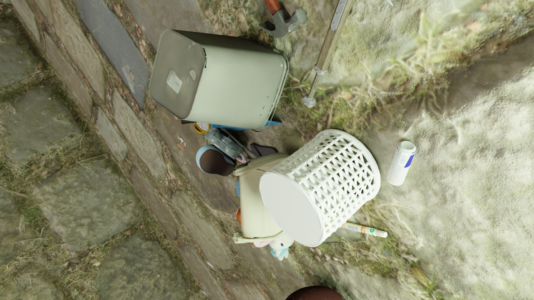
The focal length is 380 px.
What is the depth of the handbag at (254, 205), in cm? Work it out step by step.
Edges: (261, 156), (259, 241)
True size ~ 22.5 cm
Size in pixels = sqrt((261 - 259)**2 + (241 - 156)**2) = 85 px
Distance from the camera = focal length * true size / size in pixels = 380 * 22.5 / 85 = 100.6 cm
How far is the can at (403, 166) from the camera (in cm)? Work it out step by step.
Edges: (410, 141), (392, 185)
True size ~ 8.9 cm
Size in pixels = sqrt((410 - 392)**2 + (185 - 141)**2) = 48 px
Distance from the camera = focal length * true size / size in pixels = 380 * 8.9 / 48 = 70.5 cm
